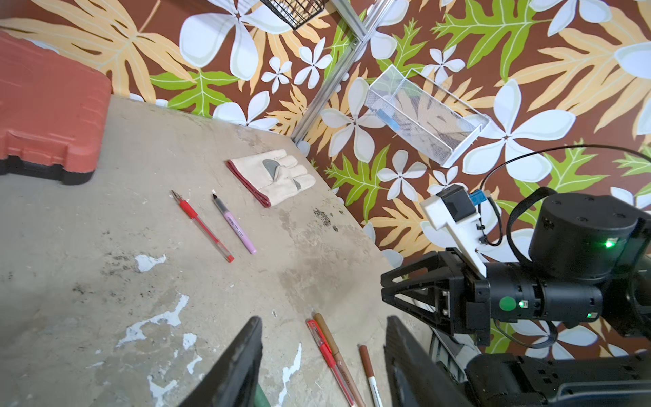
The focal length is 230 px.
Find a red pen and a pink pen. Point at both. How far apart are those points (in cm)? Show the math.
Red pen: at (181, 201), depth ≈ 34.1 cm
Pink pen: at (222, 208), depth ≈ 38.4 cm
Gap across the image ≈ 4.3 cm
Depth gap = 38.4 - 34.1 = 4.3 cm
Straight-line distance = sqrt(gap across the image^2 + depth gap^2) = sqrt(4.3^2 + 4.3^2) = 6.1 cm
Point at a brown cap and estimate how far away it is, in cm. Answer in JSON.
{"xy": [362, 348], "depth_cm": 37.9}
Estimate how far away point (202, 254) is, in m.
0.315
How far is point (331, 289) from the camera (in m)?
0.433
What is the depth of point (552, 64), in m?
0.506
